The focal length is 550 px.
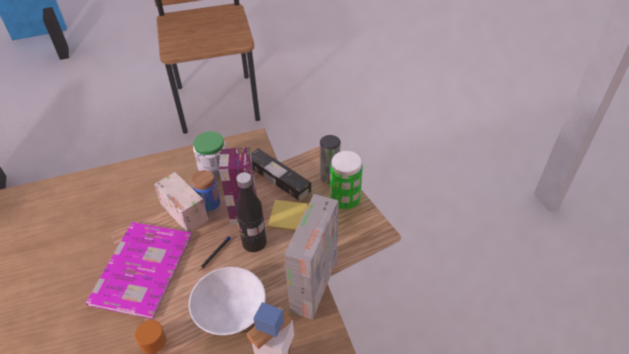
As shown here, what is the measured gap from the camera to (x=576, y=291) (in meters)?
2.157

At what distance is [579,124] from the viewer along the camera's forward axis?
210.2 centimetres

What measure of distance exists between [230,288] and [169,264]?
162mm

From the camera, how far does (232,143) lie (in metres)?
1.564

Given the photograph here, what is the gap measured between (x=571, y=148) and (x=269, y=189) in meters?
1.370

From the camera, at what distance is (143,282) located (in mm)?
1241

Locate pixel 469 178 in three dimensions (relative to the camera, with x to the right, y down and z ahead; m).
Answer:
(0.731, 0.005, 2.579)

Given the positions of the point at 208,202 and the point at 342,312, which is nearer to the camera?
the point at 208,202

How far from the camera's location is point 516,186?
253.8 centimetres

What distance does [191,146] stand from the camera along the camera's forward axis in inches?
61.39

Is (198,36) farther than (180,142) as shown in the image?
No

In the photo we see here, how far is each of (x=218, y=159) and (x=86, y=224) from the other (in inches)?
14.44

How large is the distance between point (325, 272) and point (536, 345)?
121.5 cm

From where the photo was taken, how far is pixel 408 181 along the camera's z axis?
257.1cm

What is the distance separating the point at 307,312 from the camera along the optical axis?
1.170m

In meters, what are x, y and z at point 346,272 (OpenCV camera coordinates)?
(0.131, 0.390, 2.238)

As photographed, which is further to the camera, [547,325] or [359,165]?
[547,325]
